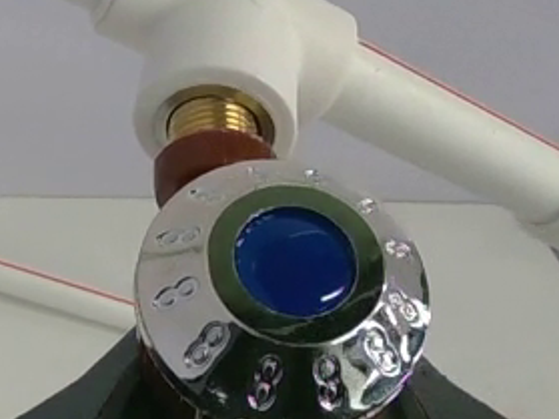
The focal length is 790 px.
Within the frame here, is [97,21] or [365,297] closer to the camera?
[365,297]

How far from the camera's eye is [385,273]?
0.108m

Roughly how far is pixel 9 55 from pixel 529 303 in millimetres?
686

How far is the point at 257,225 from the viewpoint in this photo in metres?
0.108

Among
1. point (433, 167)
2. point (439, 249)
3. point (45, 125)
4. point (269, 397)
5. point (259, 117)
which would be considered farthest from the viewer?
point (439, 249)

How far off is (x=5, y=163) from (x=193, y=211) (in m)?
0.524

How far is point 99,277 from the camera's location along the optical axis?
628 mm

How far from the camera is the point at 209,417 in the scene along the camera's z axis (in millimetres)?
98

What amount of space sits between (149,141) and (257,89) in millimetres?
30

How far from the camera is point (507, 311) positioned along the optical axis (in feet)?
3.008

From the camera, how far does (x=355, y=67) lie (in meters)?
0.219

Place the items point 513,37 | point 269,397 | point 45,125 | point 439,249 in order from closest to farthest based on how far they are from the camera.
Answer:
point 269,397
point 45,125
point 513,37
point 439,249

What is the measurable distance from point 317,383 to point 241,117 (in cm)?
9.7

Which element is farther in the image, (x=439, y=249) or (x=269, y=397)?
(x=439, y=249)

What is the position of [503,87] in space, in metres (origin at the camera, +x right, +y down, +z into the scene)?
(0.231, -0.125, 0.815)

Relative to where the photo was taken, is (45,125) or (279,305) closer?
(279,305)

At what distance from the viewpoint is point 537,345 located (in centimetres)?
90.5

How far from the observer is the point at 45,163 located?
24.20 inches

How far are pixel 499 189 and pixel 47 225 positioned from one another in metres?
0.464

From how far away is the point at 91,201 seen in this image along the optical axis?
672 mm

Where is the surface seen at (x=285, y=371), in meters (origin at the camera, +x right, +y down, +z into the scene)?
(0.001, 0.020, 0.097)

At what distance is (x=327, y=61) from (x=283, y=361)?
0.425 ft

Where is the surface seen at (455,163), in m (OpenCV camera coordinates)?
(0.053, -0.014, 0.237)
